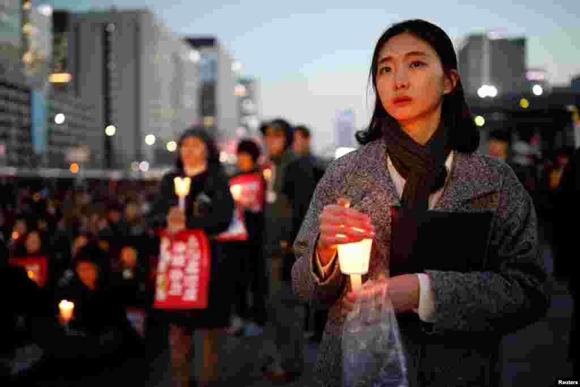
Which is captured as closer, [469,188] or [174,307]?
[469,188]

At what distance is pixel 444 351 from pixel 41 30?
2485 inches

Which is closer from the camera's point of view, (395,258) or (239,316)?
(395,258)

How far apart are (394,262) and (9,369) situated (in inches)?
134

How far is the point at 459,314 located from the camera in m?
1.74

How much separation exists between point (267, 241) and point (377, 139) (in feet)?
13.6

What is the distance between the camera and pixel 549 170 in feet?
29.7

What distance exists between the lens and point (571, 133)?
18344 mm

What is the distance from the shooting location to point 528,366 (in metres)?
5.69

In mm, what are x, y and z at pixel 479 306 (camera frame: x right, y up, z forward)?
(531, -316, 1752)

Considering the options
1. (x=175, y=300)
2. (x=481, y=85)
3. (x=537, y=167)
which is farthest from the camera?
(x=537, y=167)

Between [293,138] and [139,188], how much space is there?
36.7 meters

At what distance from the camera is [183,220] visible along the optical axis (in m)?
4.71

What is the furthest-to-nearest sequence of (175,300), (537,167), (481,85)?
(537,167), (481,85), (175,300)

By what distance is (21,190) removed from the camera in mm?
18562

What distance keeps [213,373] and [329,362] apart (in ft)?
11.5

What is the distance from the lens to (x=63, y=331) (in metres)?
5.73

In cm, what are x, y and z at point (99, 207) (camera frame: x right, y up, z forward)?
(-402, -30, 1323)

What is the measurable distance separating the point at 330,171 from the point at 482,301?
24.8 inches

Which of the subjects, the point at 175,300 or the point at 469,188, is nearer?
the point at 469,188

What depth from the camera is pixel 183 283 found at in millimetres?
4871

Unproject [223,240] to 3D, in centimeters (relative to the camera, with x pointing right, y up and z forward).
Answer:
(-54, -38, 512)

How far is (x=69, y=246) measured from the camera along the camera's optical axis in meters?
9.77
